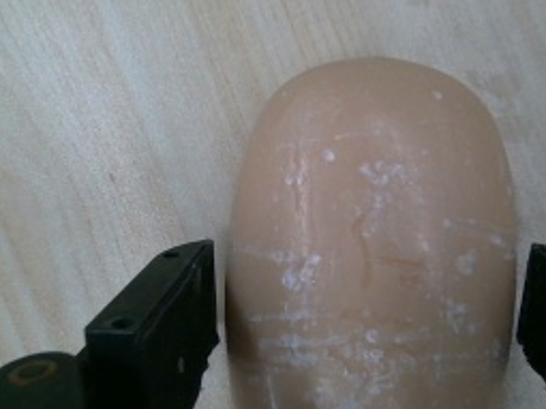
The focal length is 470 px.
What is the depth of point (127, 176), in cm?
10.8
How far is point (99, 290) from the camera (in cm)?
10.9
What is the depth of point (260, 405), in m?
0.075
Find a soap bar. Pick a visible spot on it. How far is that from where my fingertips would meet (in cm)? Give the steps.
Where the fingertips would meet: at (359, 262), depth ~ 11.2 cm
Soap bar: at (371, 262), depth ~ 7.0 cm
Ahead = object depth - fingertip depth = 7.0 - 11.2 = -4.2 cm
Right of the fingertips ~ -0.1 cm
Down from the fingertips ~ -0.2 cm
Straight-line distance = sqrt(ahead**2 + right**2 + down**2) = sqrt((-4.2)**2 + (-0.1)**2 + (-0.2)**2) = 4.2 cm
